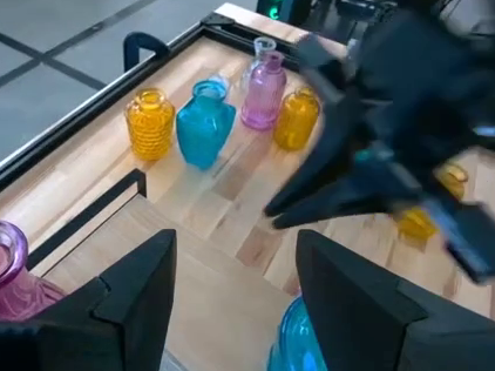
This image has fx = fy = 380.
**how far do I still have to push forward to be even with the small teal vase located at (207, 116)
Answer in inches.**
About 16.4 in along the axis.

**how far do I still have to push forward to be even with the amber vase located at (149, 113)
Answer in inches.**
About 16.9 in along the axis.

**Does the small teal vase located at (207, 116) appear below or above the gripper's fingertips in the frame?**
The small teal vase located at (207, 116) appears above the gripper's fingertips in the frame.

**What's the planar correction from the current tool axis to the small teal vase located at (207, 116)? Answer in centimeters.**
It's 1.3 cm to the left and 4.0 cm down.

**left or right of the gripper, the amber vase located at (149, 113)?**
From what I can see, left.

